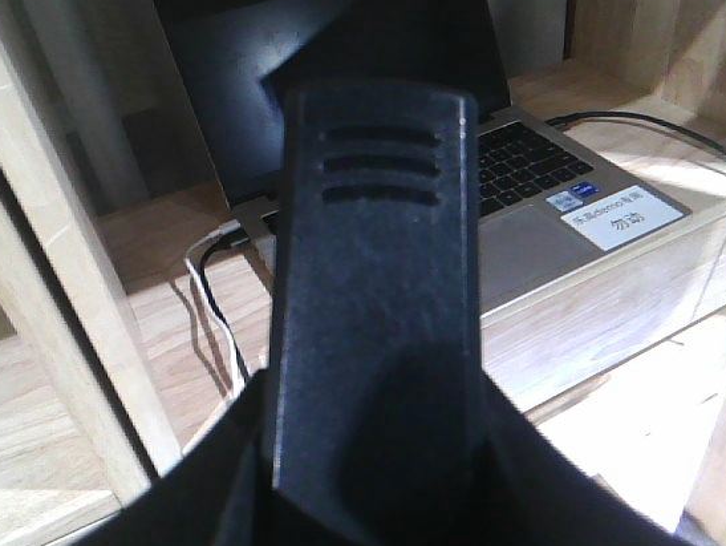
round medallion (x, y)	not in frame
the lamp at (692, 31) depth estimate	not in frame
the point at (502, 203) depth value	55.0cm
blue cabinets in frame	no
